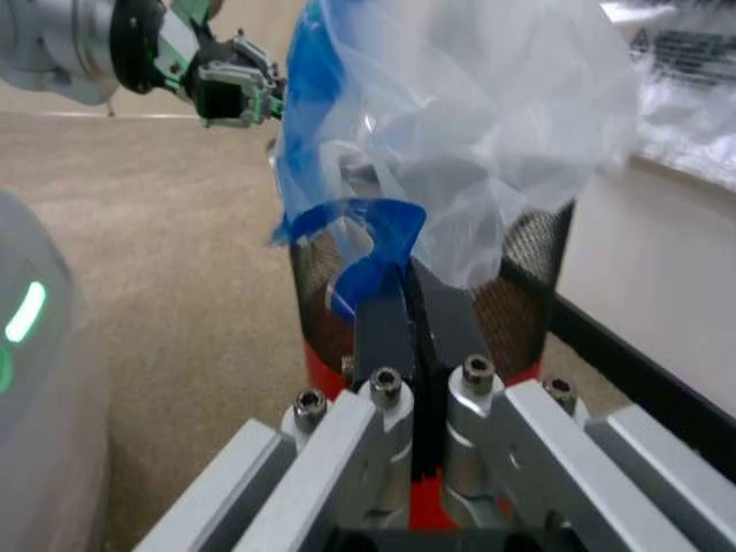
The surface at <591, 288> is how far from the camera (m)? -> 0.576 m
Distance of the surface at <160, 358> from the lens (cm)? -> 53.8 cm
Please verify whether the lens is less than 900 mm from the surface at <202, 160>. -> No
